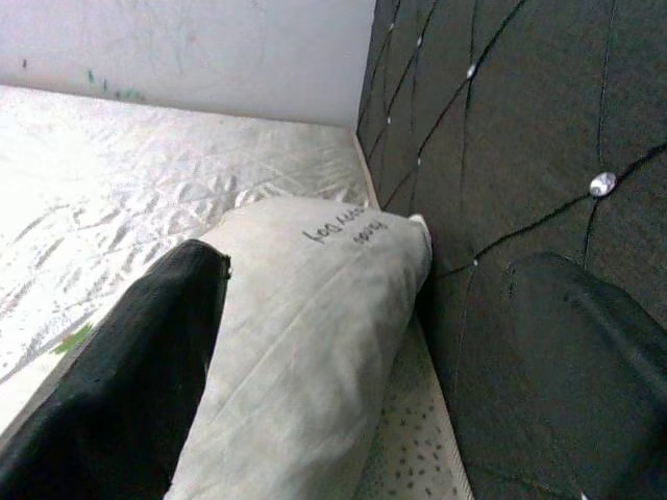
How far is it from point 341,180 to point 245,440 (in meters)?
0.791

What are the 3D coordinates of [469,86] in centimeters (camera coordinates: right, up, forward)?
(16.4, 19.3, 53.5)

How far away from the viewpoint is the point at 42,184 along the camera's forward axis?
83.7 centimetres

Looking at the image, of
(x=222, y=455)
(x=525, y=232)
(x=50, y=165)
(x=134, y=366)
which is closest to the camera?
(x=134, y=366)

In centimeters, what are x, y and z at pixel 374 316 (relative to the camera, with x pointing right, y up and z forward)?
(3.9, -7.9, 45.4)

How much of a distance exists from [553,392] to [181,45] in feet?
4.606

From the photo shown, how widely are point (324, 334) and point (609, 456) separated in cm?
34.1

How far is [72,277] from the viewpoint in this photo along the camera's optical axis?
0.636m

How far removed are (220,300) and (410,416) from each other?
1.537 feet

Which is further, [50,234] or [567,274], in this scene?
[50,234]

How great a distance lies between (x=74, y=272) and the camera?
647 mm

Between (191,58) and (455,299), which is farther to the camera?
(191,58)

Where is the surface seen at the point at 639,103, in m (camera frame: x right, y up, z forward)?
(0.196, 0.090, 0.282)

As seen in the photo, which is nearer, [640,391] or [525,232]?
[640,391]

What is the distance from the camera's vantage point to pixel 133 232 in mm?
753

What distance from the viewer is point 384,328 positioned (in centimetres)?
45.7

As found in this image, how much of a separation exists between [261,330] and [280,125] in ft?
3.346

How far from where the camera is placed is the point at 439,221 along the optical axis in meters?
0.603

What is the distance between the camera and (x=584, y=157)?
32.6 cm

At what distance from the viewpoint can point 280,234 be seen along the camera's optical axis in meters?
0.508

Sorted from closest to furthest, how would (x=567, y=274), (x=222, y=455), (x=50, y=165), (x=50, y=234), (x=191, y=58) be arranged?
(x=567, y=274) < (x=222, y=455) < (x=50, y=234) < (x=50, y=165) < (x=191, y=58)

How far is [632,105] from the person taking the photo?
0.941 ft

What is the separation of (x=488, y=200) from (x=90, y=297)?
55.3 centimetres
